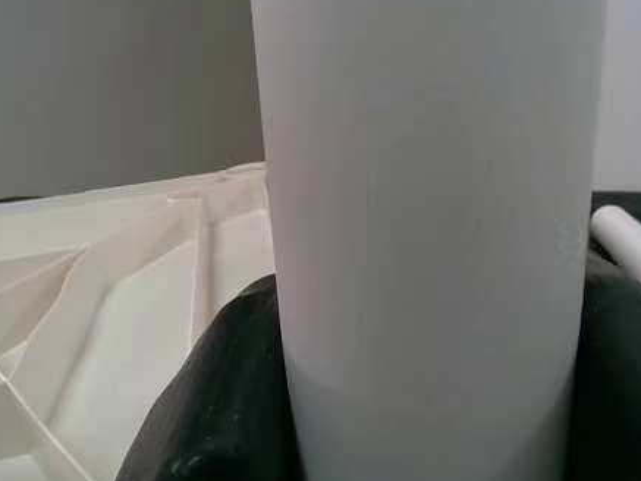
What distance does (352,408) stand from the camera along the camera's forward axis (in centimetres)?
6.3

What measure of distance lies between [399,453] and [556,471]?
20 mm

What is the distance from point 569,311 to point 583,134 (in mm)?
19

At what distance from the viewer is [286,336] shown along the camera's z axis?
67 millimetres

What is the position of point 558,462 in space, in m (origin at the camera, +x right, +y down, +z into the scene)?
(0.027, 0.026, 0.066)

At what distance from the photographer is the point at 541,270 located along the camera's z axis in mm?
58

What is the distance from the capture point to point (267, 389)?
0.064m

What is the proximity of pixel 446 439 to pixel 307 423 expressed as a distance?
0.053 ft

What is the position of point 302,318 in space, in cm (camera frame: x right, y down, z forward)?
(-0.2, 0.8, 6.4)

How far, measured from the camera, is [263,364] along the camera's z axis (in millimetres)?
66

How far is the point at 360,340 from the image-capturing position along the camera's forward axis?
60 mm

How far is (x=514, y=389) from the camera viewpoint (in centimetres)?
6.0

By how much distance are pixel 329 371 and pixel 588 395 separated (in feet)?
0.093

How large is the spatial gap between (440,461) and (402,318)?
1.7cm

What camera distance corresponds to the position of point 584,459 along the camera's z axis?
2.47 inches

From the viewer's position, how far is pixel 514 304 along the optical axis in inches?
2.28

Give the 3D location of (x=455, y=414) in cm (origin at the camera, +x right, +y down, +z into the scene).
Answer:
(1.4, 1.8, 6.0)

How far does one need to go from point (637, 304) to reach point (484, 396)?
0.021 metres
